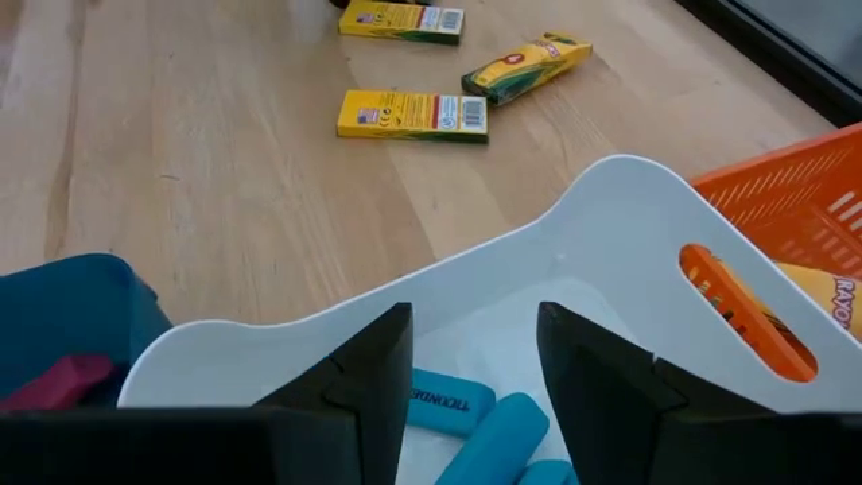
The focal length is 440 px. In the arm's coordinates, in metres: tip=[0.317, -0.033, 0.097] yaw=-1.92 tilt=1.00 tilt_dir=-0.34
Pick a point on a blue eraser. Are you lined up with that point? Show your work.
Blue eraser: pixel (453, 402)
Where the gripper would land if it went straight down: (462, 413)
Error right in the picture ≈ -0.004 m
Error up in the picture ≈ 0.004 m
Picture right, in the arm's axes = (cos(yaw), sin(yaw)) = (cos(-1.92), sin(-1.92)) = (-0.342, -0.940)
Picture up, in the arm's axes = (-sin(yaw), cos(yaw)) = (0.940, -0.342)
Move = error right · picture right + error up · picture up = -0.004 · (-0.342, -0.940) + 0.004 · (0.940, -0.342) = (0.005, 0.002) m
Target = tip + move = (0.317, -0.033) + (0.005, 0.002) = (0.322, -0.031) m
Distance to move = √(0.005² + 0.002²) = 0.005 m
Lined up (within 0.02 m)? 0.005 < 0.02, so yes
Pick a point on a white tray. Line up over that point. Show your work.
White tray: pixel (590, 257)
Where the gripper would land if it went straight down: (462, 413)
Error right in the picture ≈ 0.066 m
Error up in the picture ≈ 0.071 m
Picture right, in the arm's axes = (cos(yaw), sin(yaw)) = (cos(-1.92), sin(-1.92)) = (-0.342, -0.940)
Picture up, in the arm's axes = (-sin(yaw), cos(yaw)) = (0.940, -0.342)
Move = error right · picture right + error up · picture up = 0.066 · (-0.342, -0.940) + 0.071 · (0.940, -0.342) = (0.044, -0.086) m
Target = tip + move = (0.317, -0.033) + (0.044, -0.086) = (0.361, -0.119) m
Distance to move = √(0.044² + (-0.086)²) = 0.097 m
Lined up before moving (within 0.02 m)? 0.097 ≥ 0.02, so no
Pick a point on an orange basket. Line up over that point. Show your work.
Orange basket: pixel (788, 194)
Where the gripper would land if it went straight down: (462, 413)
Error right in the picture ≈ 0.180 m
Error up in the picture ≈ 0.110 m
Picture right, in the arm's axes = (cos(yaw), sin(yaw)) = (cos(-1.92), sin(-1.92)) = (-0.342, -0.940)
Picture up, in the arm's axes = (-sin(yaw), cos(yaw)) = (0.940, -0.342)
Move = error right · picture right + error up · picture up = 0.180 · (-0.342, -0.940) + 0.110 · (0.940, -0.342) = (0.042, -0.207) m
Target = tip + move = (0.317, -0.033) + (0.042, -0.207) = (0.359, -0.240) m
Distance to move = √(0.042² + (-0.207)²) = 0.211 m
Lined up before moving (within 0.02 m)? 0.211 ≥ 0.02, so no
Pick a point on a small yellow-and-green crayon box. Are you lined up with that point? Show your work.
Small yellow-and-green crayon box: pixel (372, 19)
Where the gripper would land if it went straight down: (462, 413)
Error right in the picture ≈ -0.059 m
Error up in the picture ≈ 0.300 m
Picture right, in the arm's axes = (cos(yaw), sin(yaw)) = (cos(-1.92), sin(-1.92)) = (-0.342, -0.940)
Picture up, in the arm's axes = (-sin(yaw), cos(yaw)) = (0.940, -0.342)
Move = error right · picture right + error up · picture up = -0.059 · (-0.342, -0.940) + 0.300 · (0.940, -0.342) = (0.302, -0.047) m
Target = tip + move = (0.317, -0.033) + (0.302, -0.047) = (0.619, -0.080) m
Distance to move = √(0.302² + (-0.047)²) = 0.306 m
Lined up (within 0.02 m)? 0.306 ≥ 0.02, so no
